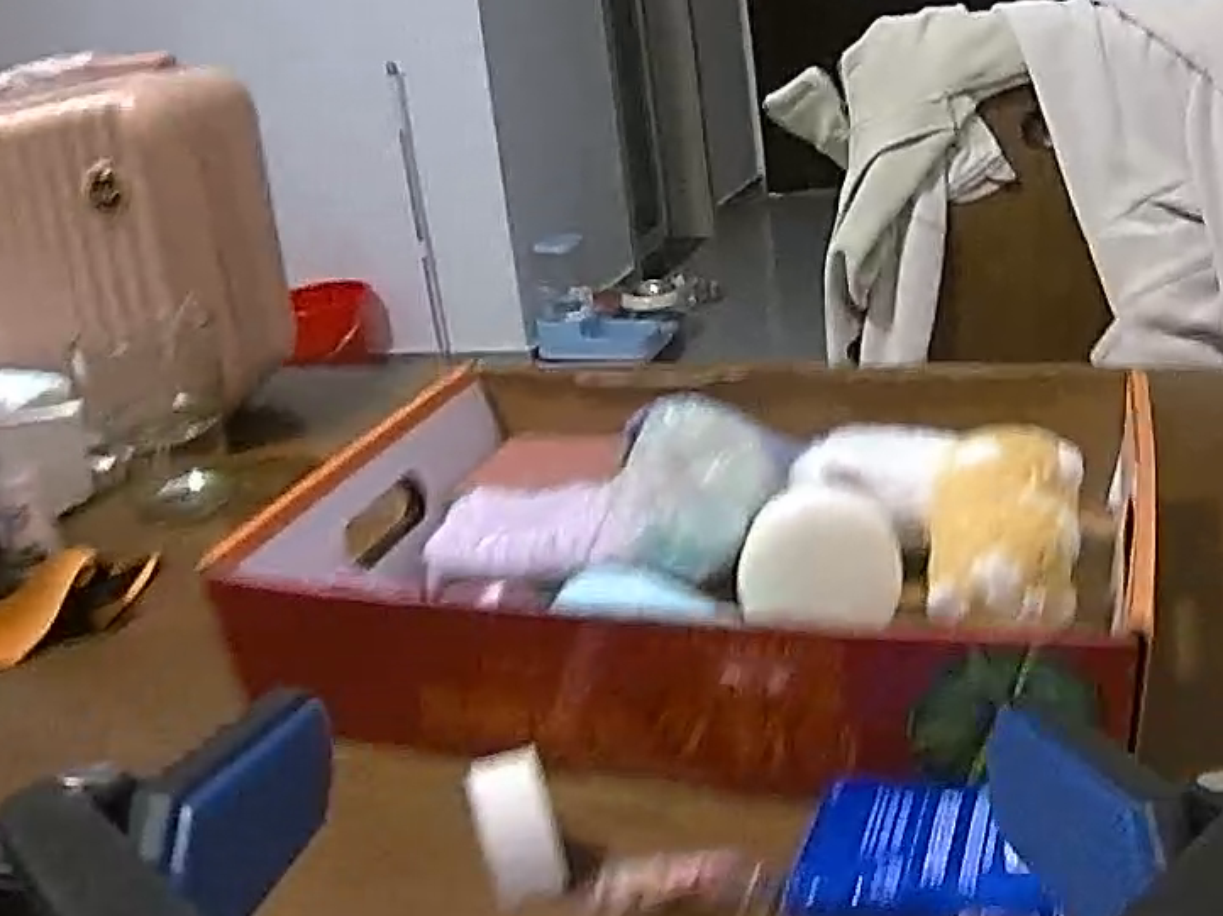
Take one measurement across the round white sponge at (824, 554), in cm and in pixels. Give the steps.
Actual size ≈ 6.0 cm
Endpoints: (741, 551), (904, 558)
Size in pixels = sqrt((904 - 741)^2 + (558 - 551)^2) = 163 px
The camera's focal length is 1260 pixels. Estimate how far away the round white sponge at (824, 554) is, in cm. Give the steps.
Depth = focal length * actual size / size in pixels = 1260 * 6.0 / 163 = 46.4 cm
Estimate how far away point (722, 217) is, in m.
4.829
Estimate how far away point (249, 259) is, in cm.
80.9
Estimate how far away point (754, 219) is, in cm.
476.8
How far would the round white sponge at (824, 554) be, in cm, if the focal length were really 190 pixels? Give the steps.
Depth = focal length * actual size / size in pixels = 190 * 6.0 / 163 = 7.0 cm
